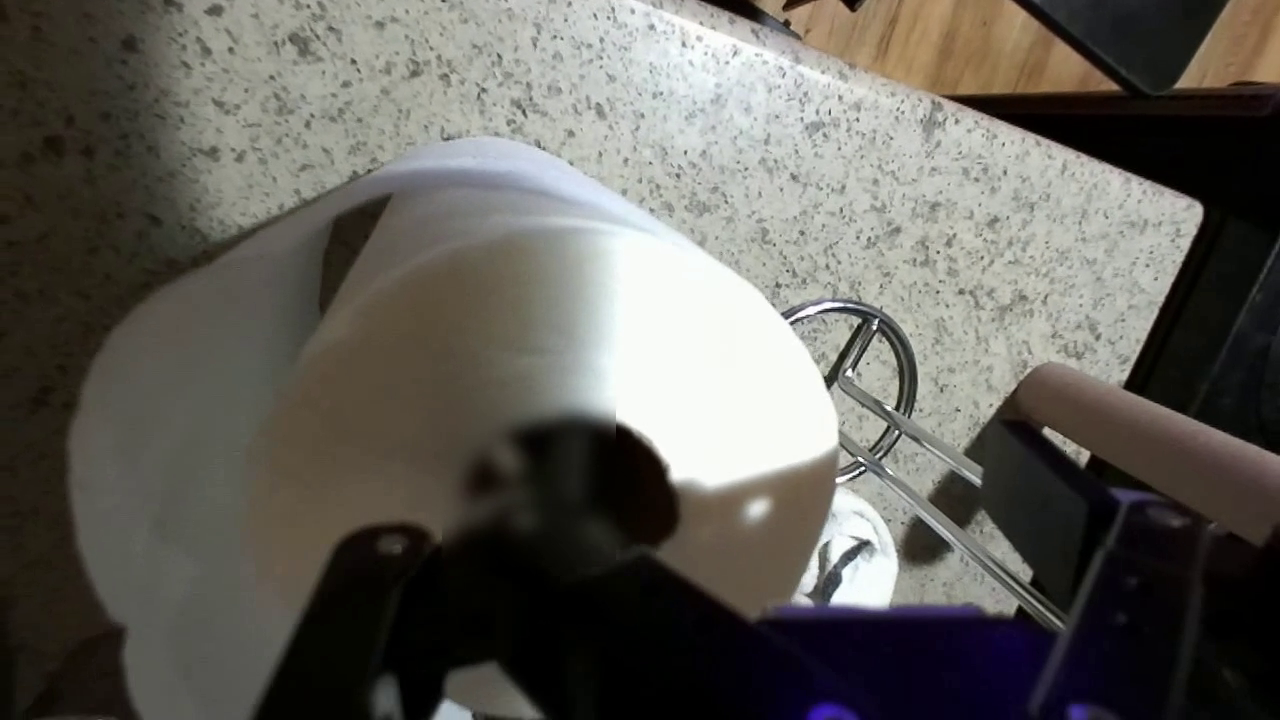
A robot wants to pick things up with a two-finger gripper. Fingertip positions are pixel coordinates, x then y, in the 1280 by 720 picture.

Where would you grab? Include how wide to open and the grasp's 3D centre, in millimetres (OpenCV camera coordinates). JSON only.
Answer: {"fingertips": [[905, 450], [948, 425]], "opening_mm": 27, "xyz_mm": [151, 41, 395]}

